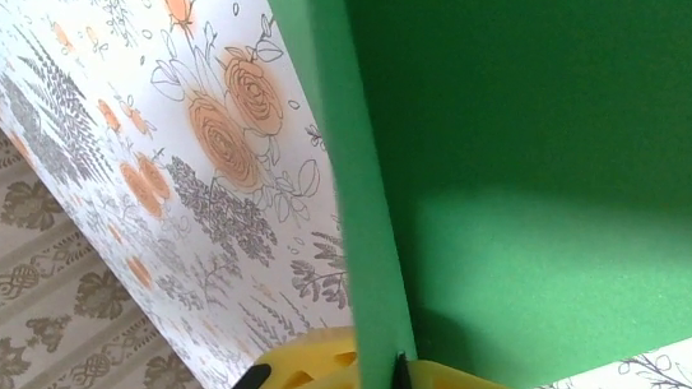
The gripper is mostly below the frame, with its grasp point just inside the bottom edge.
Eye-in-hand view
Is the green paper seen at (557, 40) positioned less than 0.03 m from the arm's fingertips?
No
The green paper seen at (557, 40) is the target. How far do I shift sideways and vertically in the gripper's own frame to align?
0.026 m right, then 0.060 m up
